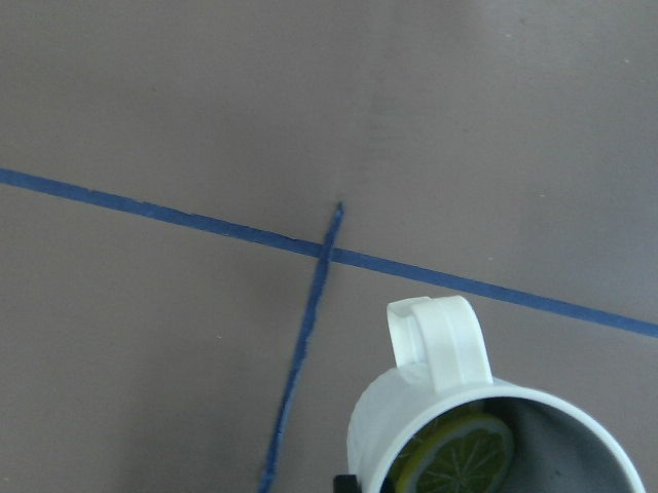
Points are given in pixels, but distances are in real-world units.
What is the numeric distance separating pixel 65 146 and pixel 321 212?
6.98 inches

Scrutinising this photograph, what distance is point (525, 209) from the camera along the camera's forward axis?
0.355 meters

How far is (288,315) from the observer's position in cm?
33.8

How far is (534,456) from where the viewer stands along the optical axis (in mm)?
196

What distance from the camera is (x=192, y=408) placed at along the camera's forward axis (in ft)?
1.089

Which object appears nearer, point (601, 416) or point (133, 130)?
point (133, 130)

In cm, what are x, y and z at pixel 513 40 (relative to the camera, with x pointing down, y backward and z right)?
(-15.4, -35.1, 13.5)

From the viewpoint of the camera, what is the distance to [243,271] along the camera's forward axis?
0.334 metres

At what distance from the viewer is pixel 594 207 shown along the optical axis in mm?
361

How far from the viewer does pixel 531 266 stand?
0.356 m

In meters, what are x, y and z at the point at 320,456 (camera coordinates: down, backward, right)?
(0.148, -0.342, -0.007)

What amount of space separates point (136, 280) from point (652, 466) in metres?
0.413

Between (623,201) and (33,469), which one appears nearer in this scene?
(33,469)

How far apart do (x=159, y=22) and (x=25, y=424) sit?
0.287 m

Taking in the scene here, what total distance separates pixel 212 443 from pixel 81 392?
95 mm

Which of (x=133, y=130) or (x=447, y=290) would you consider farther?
(x=447, y=290)

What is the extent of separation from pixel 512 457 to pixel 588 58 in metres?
0.306

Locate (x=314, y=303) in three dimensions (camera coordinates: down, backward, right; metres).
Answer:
(0.038, -0.339, -0.011)

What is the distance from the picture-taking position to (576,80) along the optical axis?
357mm

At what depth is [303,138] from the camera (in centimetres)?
33.6

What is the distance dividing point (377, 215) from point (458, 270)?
0.072 m
